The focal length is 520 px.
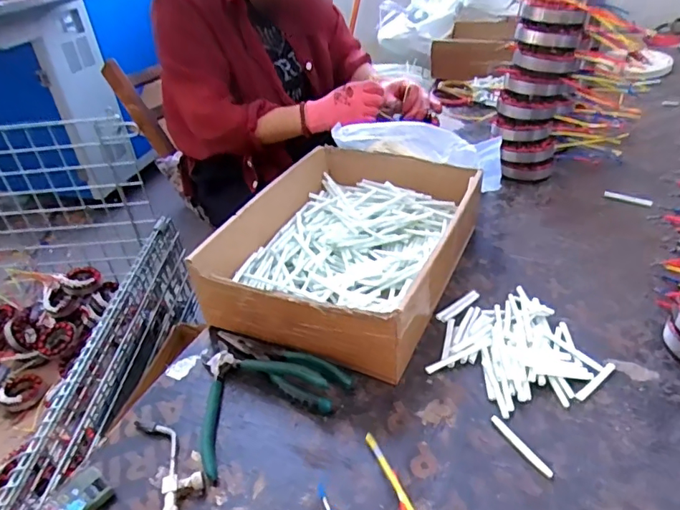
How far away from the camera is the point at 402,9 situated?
1564 mm

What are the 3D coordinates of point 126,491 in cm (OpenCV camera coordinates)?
(-17.9, 19.8, 43.2)

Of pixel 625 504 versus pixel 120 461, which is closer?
pixel 625 504

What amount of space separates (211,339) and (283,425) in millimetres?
142

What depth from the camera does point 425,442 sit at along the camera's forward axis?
0.446m

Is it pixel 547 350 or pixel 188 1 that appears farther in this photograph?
pixel 188 1

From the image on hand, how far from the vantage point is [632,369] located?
19.27 inches

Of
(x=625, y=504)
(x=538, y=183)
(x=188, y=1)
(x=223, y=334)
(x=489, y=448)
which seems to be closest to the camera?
(x=625, y=504)

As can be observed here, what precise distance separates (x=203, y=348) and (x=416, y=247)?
0.290 m

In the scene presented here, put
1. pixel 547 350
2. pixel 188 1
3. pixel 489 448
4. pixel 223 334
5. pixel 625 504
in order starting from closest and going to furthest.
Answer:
pixel 625 504 < pixel 489 448 < pixel 547 350 < pixel 223 334 < pixel 188 1

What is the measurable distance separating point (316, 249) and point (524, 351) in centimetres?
27.1

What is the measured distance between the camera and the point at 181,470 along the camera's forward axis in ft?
1.440

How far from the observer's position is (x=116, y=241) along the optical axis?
125.6cm

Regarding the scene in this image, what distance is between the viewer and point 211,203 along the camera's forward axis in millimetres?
1154

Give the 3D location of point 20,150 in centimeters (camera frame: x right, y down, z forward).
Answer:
(-66.4, -21.7, 107.1)

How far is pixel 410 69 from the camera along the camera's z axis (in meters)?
1.370

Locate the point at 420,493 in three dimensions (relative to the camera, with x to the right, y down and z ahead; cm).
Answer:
(6.4, 18.9, 40.8)

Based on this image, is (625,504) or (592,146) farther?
(592,146)

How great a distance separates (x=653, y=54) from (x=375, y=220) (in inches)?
35.58

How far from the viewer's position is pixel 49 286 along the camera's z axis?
50.19 inches

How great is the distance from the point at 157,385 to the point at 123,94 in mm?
888

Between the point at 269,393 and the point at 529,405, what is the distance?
243 millimetres

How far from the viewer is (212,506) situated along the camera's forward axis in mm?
413
